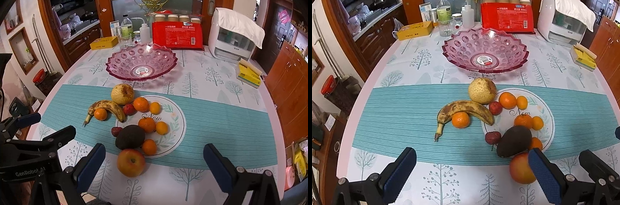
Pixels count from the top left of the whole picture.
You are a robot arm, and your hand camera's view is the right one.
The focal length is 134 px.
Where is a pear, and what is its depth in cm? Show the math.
Pixel: (481, 93)
Edge pixels: (469, 85), (495, 95)
Size in pixels = √((495 − 469)² + (95 − 85)²) = 28 px
Actual size ≈ 6.7 cm
Distance = focal length × actual size / size in pixels = 134 × 6.7 / 28 = 32.1 cm
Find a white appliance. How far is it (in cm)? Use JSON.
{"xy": [565, 21], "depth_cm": 42.0}
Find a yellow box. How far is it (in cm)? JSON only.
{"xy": [415, 30], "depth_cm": 54.6}
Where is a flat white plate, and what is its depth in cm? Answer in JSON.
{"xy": [548, 116], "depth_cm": 32.8}
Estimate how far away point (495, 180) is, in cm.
25.2
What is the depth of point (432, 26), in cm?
61.2
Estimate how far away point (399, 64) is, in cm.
46.0
